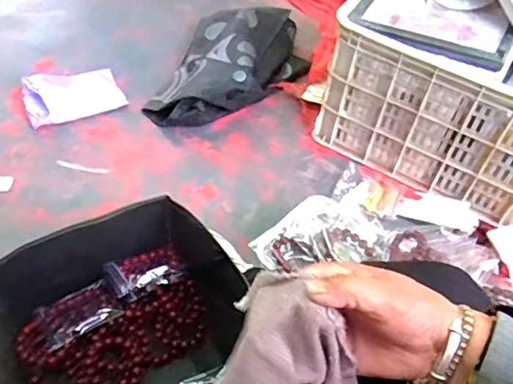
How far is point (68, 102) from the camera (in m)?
1.191
